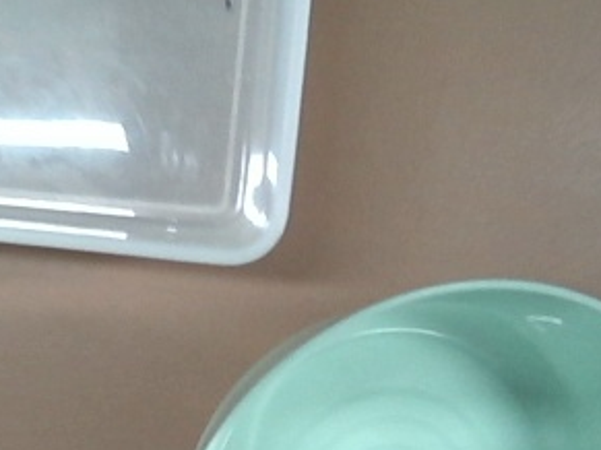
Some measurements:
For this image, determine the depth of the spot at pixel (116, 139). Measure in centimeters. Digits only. 30.5
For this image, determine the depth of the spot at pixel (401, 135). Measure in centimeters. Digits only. 31.6
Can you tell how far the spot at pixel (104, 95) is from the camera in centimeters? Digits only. 30.5
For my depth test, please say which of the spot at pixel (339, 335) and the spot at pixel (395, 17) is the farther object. spot at pixel (395, 17)
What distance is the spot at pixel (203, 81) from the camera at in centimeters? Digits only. 30.9
